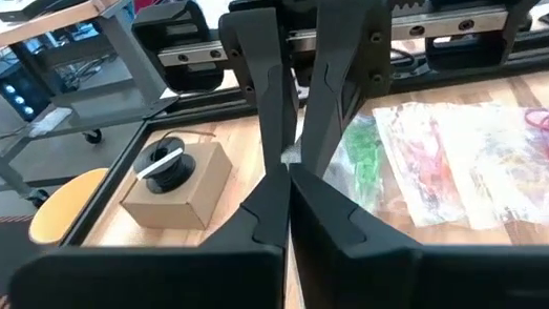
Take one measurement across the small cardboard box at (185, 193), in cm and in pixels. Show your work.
Actual size ≈ 14.0 cm
Edge pixels: (142, 226), (229, 162)
Size in the image = √((229 - 142)² + (226 - 162)²) = 108 px
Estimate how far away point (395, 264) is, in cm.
4.1
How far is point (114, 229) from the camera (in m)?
0.466
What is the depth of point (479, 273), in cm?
3.4
